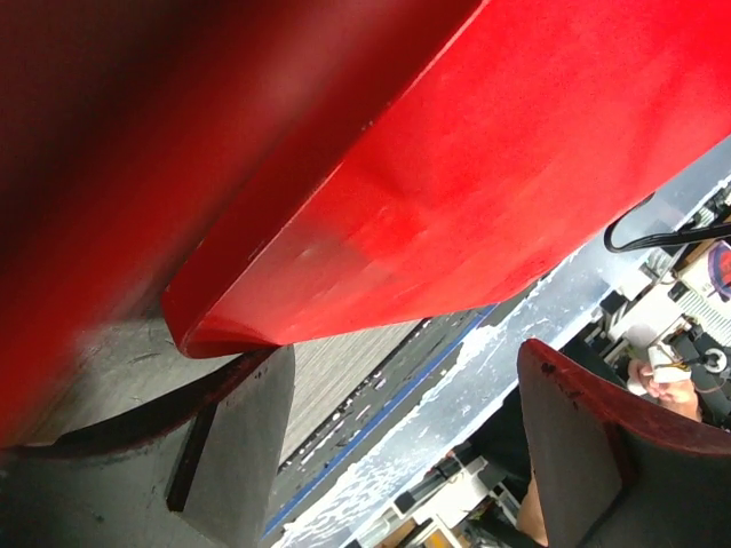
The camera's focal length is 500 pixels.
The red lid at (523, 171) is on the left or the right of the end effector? Right, judging by the image.
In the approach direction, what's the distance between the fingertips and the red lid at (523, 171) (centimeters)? Estimated 1.8 cm.
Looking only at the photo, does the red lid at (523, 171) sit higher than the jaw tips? Yes.
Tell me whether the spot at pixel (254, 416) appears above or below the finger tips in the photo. In the photo, the spot at pixel (254, 416) is below the finger tips.
